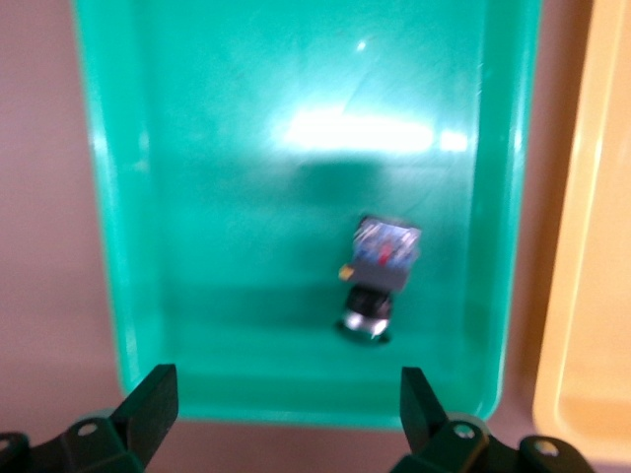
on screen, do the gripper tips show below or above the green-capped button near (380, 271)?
Below
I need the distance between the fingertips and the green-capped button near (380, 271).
About 88 mm
